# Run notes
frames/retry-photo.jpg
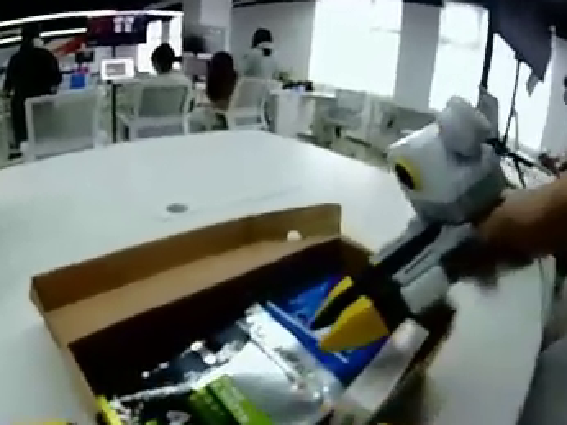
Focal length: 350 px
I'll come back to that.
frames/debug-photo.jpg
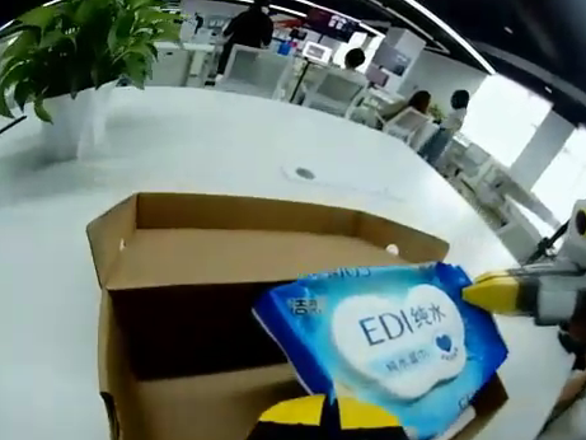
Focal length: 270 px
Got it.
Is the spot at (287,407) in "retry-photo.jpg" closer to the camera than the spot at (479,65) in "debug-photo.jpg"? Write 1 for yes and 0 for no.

1

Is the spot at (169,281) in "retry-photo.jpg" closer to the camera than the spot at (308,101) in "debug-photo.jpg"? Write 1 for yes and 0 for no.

1

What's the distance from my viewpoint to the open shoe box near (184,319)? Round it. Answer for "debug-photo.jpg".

approximately 17 cm

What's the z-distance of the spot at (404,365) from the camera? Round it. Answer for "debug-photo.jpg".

approximately 12 cm

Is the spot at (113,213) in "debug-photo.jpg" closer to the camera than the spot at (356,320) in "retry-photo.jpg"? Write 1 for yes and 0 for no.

1

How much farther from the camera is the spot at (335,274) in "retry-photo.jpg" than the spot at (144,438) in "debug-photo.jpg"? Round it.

25 cm

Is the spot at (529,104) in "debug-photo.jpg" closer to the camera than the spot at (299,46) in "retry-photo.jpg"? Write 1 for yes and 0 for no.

1

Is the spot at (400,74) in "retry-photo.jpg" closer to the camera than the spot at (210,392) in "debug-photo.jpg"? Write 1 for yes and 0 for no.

0

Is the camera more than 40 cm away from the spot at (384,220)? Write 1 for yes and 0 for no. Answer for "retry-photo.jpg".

1

